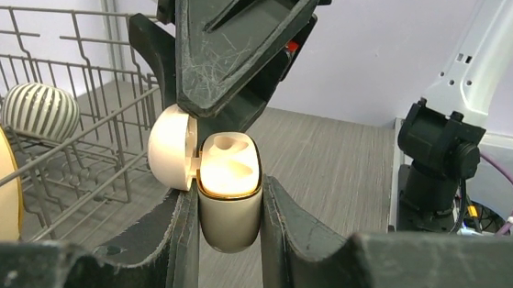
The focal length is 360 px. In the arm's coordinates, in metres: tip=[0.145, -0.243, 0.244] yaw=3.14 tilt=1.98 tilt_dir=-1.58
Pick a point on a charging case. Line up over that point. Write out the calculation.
Charging case: at (225, 168)
Spot straight below the gripper: (231, 182)
Gap right in the picture ≈ -0.002 m
Gap up in the picture ≈ -0.021 m, after correcting for the viewing angle (in raw pixels, the point is above the landing spot)
Picture right, in the arm's axes = (cos(yaw), sin(yaw)) = (cos(3.14), sin(3.14)) = (-1.000, 0.002)
Picture up, in the arm's axes = (-sin(yaw), cos(yaw)) = (-0.002, -1.000)
Move = gap right · picture right + gap up · picture up = -0.002 · (-1.000, 0.002) + (-0.021) · (-0.002, -1.000) = (0.002, 0.021) m
Goal = tip + move = (0.145, -0.243) + (0.002, 0.021) = (0.147, -0.222) m
Length of the move = √(0.002² + 0.021²) = 0.021 m
Lined up already (within 0.02 m)? 0.021 ≥ 0.02, so no
